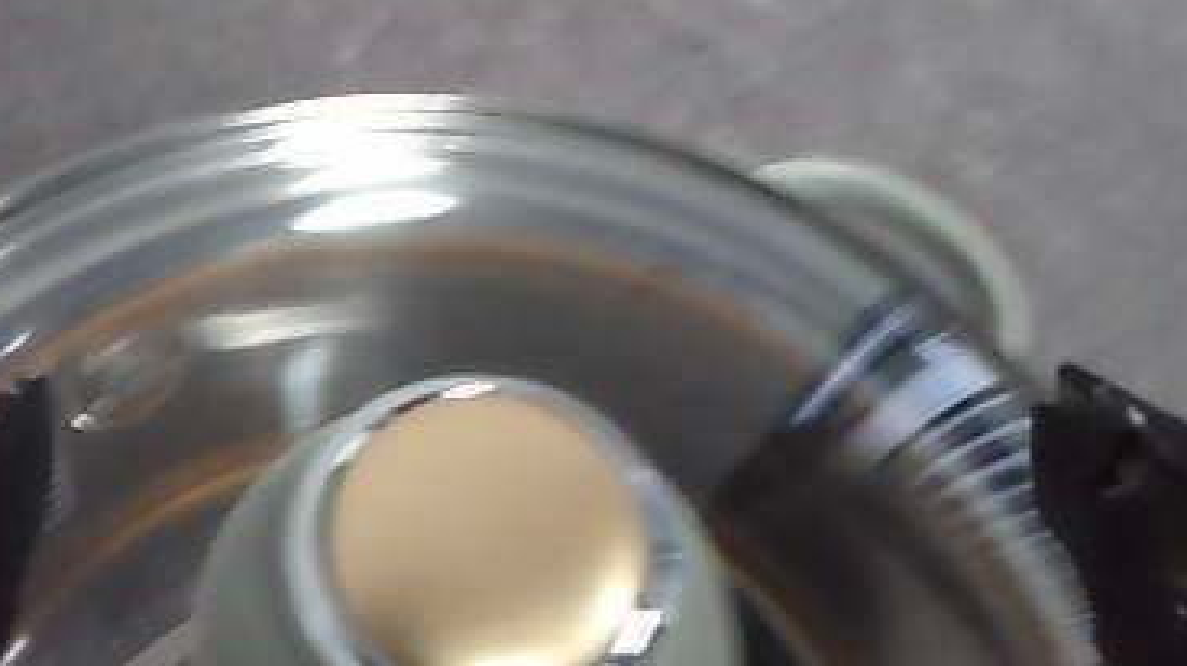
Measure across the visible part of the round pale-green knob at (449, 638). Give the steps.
Actual span ≈ 7.1 cm
Edge pixels: (202, 638), (739, 638)
Span in pixels = 739 - 202 = 537 px
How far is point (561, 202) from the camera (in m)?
0.308
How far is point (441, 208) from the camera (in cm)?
30.5
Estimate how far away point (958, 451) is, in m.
0.274
